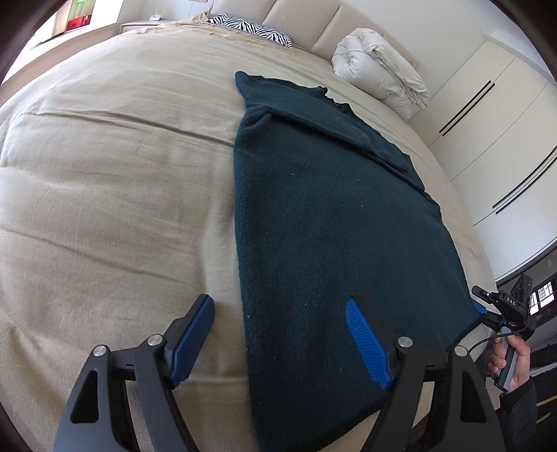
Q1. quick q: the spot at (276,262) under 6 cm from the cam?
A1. Nope.

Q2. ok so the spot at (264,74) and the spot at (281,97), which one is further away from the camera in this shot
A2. Farther: the spot at (264,74)

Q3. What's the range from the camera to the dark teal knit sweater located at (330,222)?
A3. I'd estimate 19.2 cm.

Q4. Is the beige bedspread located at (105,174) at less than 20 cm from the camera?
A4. Yep.

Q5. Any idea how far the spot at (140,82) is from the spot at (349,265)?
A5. Roughly 34.6 cm in a straight line.

